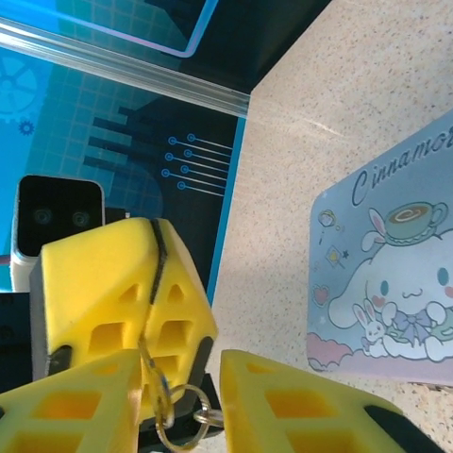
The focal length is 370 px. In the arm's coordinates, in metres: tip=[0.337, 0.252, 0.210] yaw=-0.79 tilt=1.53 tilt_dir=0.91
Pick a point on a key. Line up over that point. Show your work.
Key: at (161, 394)
Going straight down, the gripper lands at: (180, 367)
Gap right in the image: about -0.024 m
Gap up in the image: about 0.007 m, after correcting for the viewing angle (in raw pixels, the point is below the landing spot)
Image right, in the arm's axes = (cos(yaw), sin(yaw)) = (cos(-0.79), sin(-0.79)) = (0.704, -0.710)
Image up, in the arm's axes = (-sin(yaw), cos(yaw)) = (0.710, 0.704)
Move = gap right * image right + gap up * image up = -0.024 * (0.704, -0.710) + 0.007 * (0.710, 0.704) = (-0.012, 0.022) m
Goal = tip + move = (0.337, 0.252) + (-0.012, 0.022) = (0.325, 0.274) m
Distance to move = sqrt((-0.012)^2 + 0.022^2) = 0.025 m
Already lined up (within 0.02 m)? 0.025 >= 0.02, so no
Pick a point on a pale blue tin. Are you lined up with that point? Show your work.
Pale blue tin: at (400, 283)
Going straight down, the gripper lands at: (180, 367)
Gap right in the image: about -0.010 m, after correcting for the viewing angle (in raw pixels, the point is right of the landing spot)
Gap up in the image: about 0.083 m
Image right, in the arm's axes = (cos(yaw), sin(yaw)) = (cos(-0.79), sin(-0.79)) = (0.704, -0.710)
Image up, in the arm's axes = (-sin(yaw), cos(yaw)) = (0.710, 0.704)
Move = gap right * image right + gap up * image up = -0.010 * (0.704, -0.710) + 0.083 * (0.710, 0.704) = (0.052, 0.066) m
Goal = tip + move = (0.337, 0.252) + (0.052, 0.066) = (0.389, 0.318) m
Distance to move = sqrt(0.052^2 + 0.066^2) = 0.084 m
Lined up (within 0.02 m)? 0.084 >= 0.02, so no
